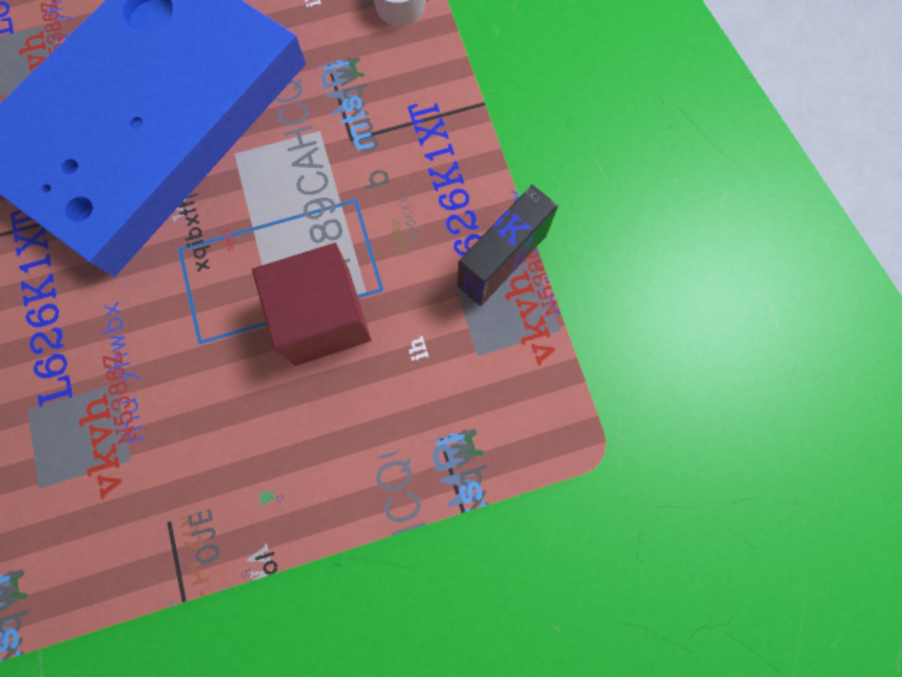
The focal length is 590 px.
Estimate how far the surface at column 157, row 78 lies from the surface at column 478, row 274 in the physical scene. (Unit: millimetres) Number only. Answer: 193
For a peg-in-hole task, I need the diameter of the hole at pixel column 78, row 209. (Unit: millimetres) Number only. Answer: 13
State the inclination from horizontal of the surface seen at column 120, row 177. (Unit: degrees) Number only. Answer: 0
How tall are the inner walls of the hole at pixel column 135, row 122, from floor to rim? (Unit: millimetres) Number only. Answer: 3
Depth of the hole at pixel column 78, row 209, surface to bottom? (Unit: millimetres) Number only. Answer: 11
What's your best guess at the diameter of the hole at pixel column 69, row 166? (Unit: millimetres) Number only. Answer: 8
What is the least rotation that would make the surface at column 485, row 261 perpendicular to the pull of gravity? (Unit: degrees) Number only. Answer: 0
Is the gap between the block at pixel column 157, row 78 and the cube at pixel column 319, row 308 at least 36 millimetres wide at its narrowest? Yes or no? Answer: yes
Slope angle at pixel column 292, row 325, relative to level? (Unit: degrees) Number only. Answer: 0
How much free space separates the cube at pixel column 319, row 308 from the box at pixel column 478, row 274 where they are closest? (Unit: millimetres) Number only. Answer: 48
